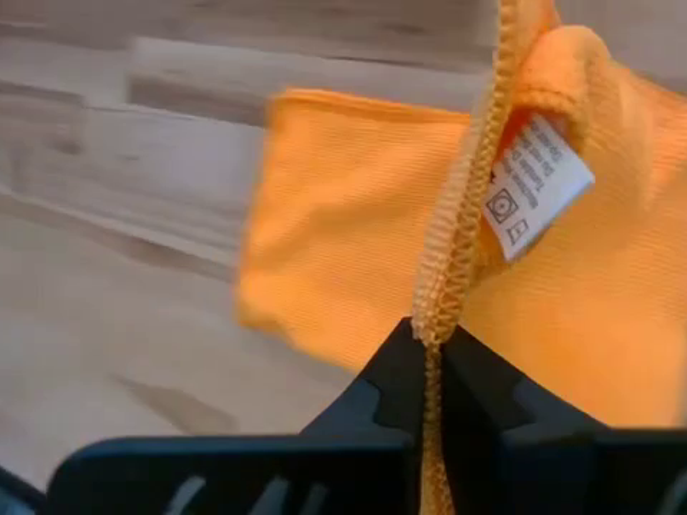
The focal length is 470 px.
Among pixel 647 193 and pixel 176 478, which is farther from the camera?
pixel 647 193

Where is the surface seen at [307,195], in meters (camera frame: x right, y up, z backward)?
(-0.020, 0.035, -0.263)

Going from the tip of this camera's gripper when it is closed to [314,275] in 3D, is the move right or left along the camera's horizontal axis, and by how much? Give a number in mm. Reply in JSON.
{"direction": "left", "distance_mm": 36}

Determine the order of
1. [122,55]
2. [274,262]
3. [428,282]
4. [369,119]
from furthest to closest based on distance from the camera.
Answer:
[122,55] → [274,262] → [369,119] → [428,282]

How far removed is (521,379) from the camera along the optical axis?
7.1cm

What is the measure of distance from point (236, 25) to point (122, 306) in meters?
0.204

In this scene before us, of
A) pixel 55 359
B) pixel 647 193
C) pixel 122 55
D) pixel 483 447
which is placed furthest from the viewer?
pixel 55 359

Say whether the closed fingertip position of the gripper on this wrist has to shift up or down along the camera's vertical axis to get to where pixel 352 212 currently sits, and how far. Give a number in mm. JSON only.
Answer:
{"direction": "up", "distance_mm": 43}

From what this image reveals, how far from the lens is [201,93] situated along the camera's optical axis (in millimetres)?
297

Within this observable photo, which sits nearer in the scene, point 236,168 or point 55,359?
point 236,168

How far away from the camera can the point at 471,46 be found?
0.737 ft

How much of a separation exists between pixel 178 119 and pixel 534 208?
258 mm

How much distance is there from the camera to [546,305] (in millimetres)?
212

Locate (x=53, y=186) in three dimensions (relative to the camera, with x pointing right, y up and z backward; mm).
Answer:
(-213, 52, -360)

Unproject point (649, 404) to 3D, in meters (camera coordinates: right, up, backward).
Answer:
(0.139, -0.067, -0.198)

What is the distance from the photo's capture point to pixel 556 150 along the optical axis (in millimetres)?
112

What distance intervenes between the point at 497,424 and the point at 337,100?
224mm

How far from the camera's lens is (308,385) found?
277 millimetres

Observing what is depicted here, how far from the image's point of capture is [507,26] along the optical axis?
0.098 meters

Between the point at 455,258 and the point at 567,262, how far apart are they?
13.7 cm

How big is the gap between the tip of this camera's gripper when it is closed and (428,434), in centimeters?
2.4

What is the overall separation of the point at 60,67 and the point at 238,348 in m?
0.241

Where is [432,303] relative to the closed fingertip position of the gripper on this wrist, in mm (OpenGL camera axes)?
(-2, 9, 15)

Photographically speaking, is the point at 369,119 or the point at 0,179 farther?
the point at 0,179

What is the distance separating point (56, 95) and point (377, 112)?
251mm

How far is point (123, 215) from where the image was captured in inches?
13.06

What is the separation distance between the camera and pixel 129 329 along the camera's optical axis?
1.103 ft
